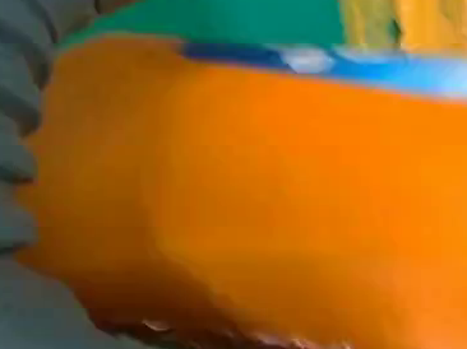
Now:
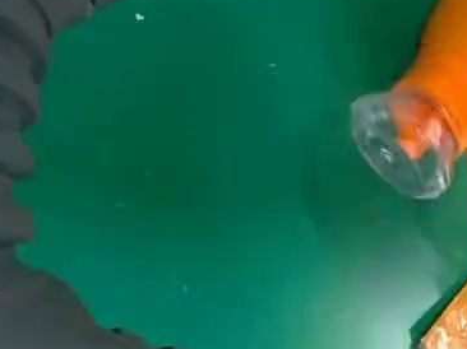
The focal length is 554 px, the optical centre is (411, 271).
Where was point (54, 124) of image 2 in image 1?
out of view
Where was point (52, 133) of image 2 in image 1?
out of view
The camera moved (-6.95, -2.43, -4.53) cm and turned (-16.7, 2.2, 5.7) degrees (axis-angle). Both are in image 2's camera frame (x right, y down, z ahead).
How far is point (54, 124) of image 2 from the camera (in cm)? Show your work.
In image 1: out of view, so can't triangulate
Estimated depth ≈ 19.1 cm
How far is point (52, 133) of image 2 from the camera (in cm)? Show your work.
In image 1: out of view, so can't triangulate
Estimated depth ≈ 19.2 cm
